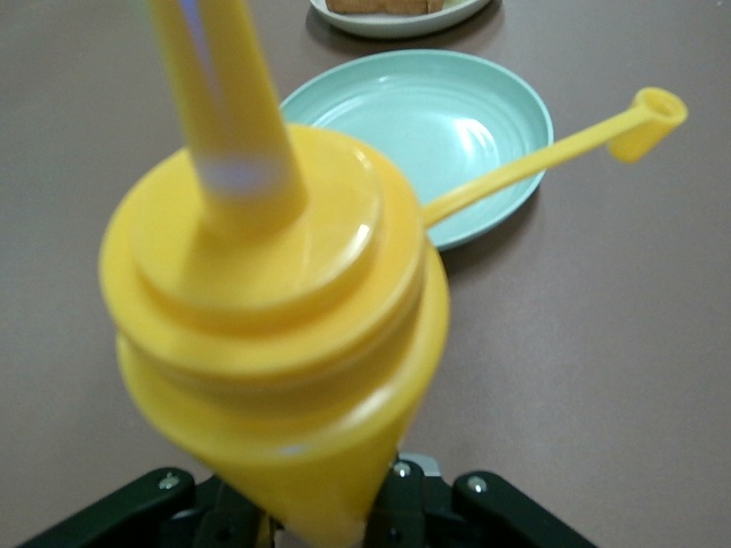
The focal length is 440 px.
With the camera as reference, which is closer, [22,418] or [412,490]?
[412,490]

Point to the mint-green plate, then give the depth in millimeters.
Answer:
(458, 127), 321 millimeters

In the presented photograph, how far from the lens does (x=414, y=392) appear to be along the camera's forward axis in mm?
70

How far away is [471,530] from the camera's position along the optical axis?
103mm

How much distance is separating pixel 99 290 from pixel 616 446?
31.2 centimetres

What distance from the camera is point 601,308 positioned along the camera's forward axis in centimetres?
23.6

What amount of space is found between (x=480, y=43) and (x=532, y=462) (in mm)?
346

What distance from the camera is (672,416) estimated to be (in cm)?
20.2

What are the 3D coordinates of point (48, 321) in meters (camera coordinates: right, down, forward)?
(-0.207, 0.029, 0.283)

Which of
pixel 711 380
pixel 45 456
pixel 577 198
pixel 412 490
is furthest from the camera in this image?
pixel 577 198

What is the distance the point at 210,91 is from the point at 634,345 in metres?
0.237

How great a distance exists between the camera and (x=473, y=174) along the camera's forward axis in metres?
0.294

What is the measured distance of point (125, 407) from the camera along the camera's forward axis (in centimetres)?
24.3

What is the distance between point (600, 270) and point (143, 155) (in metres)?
0.353

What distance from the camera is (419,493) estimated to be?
0.107 meters

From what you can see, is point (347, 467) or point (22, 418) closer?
point (347, 467)

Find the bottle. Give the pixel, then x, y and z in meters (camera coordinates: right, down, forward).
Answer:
(274, 319), at (-0.012, 0.005, 0.055)

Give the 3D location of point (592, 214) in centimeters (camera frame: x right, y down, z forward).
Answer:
(13.7, -3.8, 27.0)

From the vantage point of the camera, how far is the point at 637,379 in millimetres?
213
